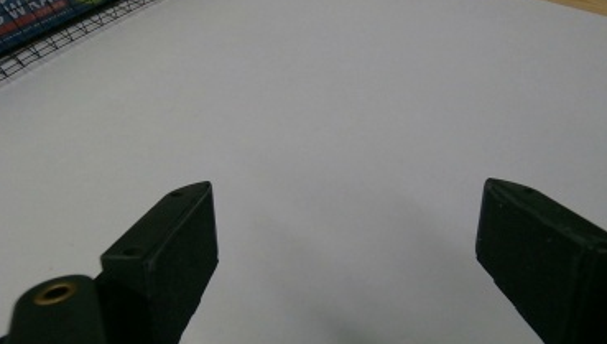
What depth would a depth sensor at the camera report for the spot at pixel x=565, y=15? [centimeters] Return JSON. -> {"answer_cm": 26.9}
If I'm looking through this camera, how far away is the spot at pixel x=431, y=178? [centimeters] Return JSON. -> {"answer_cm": 19.0}
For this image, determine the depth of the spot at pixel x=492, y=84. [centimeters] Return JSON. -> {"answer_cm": 23.0}
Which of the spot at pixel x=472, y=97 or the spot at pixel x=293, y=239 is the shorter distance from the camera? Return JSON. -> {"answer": "spot at pixel x=293, y=239"}
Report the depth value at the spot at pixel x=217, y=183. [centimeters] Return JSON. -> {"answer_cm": 19.8}
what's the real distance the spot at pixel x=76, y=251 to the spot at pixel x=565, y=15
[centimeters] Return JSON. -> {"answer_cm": 36.5}
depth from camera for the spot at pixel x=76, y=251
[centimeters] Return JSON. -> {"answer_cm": 18.0}
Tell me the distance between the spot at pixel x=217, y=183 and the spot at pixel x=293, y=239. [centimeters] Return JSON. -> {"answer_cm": 5.5}
